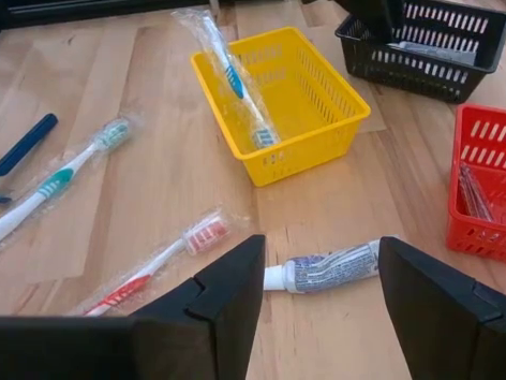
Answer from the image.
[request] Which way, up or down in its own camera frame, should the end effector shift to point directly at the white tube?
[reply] Shift down.
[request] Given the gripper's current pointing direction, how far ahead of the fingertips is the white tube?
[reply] The white tube is 0.11m ahead.
